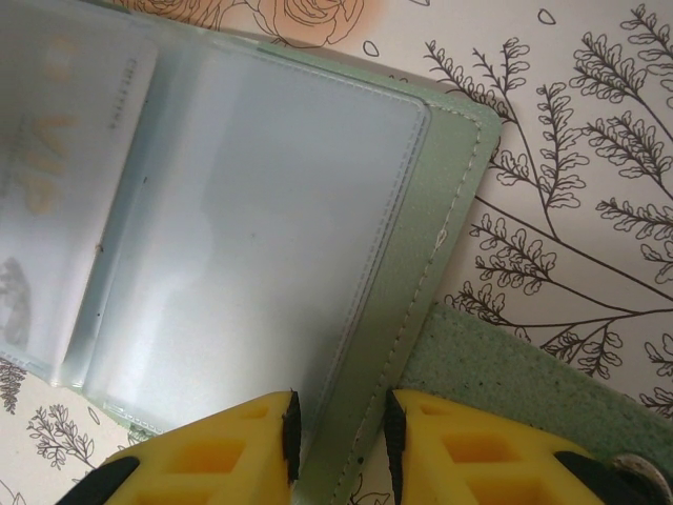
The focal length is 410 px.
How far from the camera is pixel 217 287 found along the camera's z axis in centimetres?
9.9

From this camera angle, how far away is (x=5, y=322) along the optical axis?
0.366 ft

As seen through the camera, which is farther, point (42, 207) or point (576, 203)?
point (42, 207)

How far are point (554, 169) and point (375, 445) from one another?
72 millimetres

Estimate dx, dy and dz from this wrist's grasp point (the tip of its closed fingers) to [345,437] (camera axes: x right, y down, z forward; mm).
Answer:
(0, 7, 1)

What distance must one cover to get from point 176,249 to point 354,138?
5.1 centimetres

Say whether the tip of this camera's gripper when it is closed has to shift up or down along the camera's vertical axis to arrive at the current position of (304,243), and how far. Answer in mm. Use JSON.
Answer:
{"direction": "up", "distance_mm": 38}

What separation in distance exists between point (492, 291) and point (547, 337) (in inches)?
0.57

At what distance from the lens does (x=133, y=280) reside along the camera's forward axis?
104 mm

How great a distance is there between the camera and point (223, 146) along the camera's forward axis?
9.8cm

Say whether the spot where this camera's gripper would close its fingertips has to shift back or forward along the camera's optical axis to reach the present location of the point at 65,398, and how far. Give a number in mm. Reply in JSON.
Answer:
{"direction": "forward", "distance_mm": 25}

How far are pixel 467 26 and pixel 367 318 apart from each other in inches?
2.68

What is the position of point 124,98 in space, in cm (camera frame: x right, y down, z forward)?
(-5.3, -3.8, 10.1)

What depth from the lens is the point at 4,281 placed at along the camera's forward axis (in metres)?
0.11

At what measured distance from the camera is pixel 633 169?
0.269ft

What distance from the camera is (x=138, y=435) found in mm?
110

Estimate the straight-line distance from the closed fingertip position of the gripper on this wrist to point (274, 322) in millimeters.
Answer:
25

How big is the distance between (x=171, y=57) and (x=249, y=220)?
4.5cm

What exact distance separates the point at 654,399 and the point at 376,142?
7.7 cm

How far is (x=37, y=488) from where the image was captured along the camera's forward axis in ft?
0.40

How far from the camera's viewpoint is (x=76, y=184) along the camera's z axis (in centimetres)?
10.5

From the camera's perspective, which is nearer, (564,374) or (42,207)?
(564,374)

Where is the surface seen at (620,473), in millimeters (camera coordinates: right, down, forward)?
(56, 44, 81)

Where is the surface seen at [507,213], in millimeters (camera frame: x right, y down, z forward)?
(36, -8, 88)
